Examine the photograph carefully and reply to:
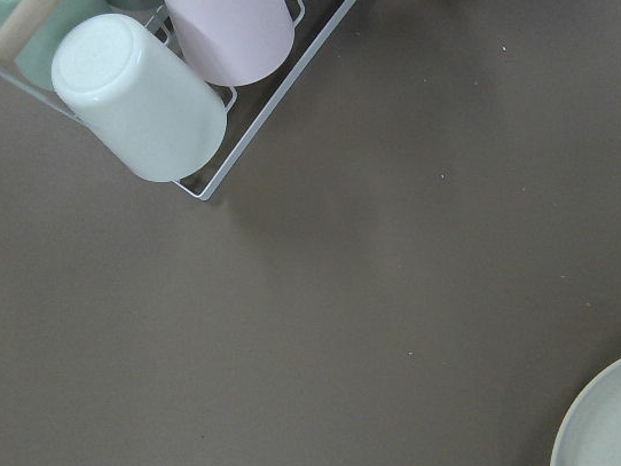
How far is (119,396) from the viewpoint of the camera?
417 millimetres

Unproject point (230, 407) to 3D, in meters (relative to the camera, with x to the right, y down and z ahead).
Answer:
(-0.059, 0.130, 0.402)

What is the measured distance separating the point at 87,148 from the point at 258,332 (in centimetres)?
21.0

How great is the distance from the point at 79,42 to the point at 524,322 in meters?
0.33

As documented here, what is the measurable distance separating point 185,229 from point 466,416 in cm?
25.2

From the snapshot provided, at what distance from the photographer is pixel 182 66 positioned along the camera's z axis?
12.06 inches

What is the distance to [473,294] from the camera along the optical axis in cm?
38.2

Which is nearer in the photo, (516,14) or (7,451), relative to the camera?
(516,14)

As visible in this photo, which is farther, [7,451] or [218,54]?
[7,451]

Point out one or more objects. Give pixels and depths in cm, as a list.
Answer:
- cup rack (283, 92): 42.2 cm

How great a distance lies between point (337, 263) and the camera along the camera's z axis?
0.40 metres

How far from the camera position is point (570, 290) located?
0.37 metres

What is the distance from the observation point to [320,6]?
42.5cm

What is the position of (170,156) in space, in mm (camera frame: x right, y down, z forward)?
(-84, -46, 322)

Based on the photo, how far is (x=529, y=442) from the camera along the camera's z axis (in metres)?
0.36

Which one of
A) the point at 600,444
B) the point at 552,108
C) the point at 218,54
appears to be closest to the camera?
the point at 218,54

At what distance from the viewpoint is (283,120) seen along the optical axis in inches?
16.62

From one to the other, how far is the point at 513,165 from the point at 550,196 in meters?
0.03
